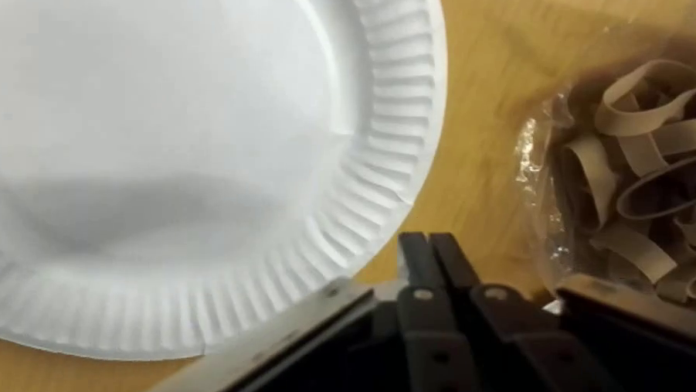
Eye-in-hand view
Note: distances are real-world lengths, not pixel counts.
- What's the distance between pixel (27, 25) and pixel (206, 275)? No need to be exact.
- They're about 12 centimetres apart.
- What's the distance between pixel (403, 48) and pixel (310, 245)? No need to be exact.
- roughly 9 centimetres
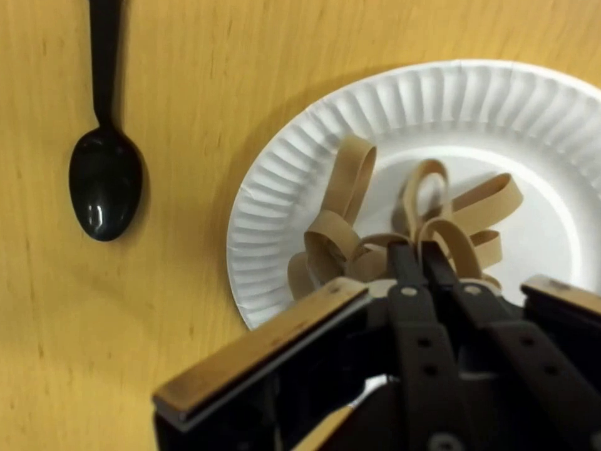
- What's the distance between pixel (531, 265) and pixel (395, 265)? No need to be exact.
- They're about 12 centimetres apart.
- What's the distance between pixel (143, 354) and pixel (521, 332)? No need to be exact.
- roughly 26 centimetres
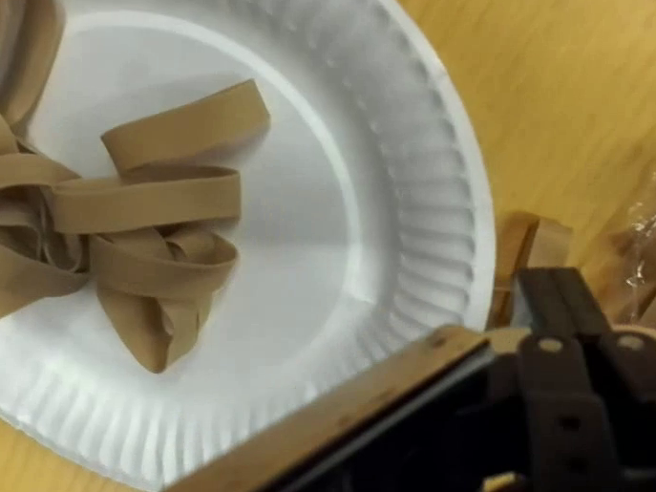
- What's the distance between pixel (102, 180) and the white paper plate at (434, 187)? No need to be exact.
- They're about 10 centimetres apart.
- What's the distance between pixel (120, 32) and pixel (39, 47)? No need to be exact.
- roughly 2 centimetres
